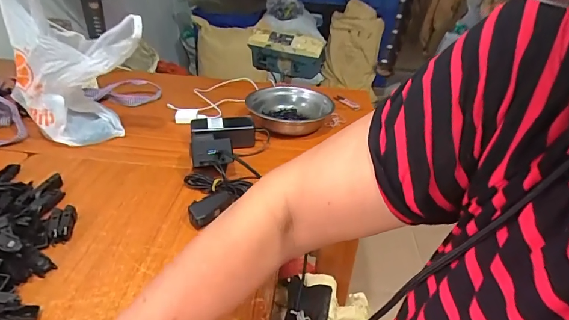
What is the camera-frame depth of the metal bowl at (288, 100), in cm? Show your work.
Opposite edges: (247, 109), (334, 109)
Real span parallel to the image plane ≈ 20.0 cm
Span in the image = 334 − 247 = 87 px
Focal length ≈ 360 px
Distance = focal length × real span / span in the image = 360 × 20.0 / 87 = 82.8 cm
